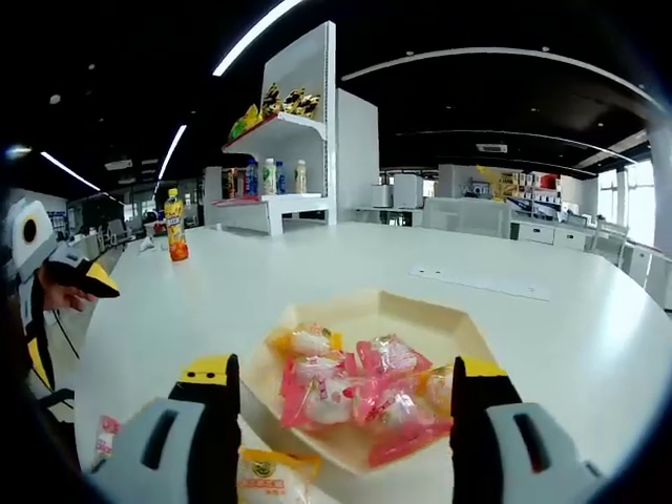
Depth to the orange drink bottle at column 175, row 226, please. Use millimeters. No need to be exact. About 510 mm.
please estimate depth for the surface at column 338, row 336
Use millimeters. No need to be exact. About 221 mm.
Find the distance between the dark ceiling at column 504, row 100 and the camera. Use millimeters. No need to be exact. About 2246 mm.
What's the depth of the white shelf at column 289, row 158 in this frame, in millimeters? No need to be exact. About 1136 mm.
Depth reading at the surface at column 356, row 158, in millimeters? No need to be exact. About 2932 mm.
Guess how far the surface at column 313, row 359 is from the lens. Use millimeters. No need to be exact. About 158 mm.
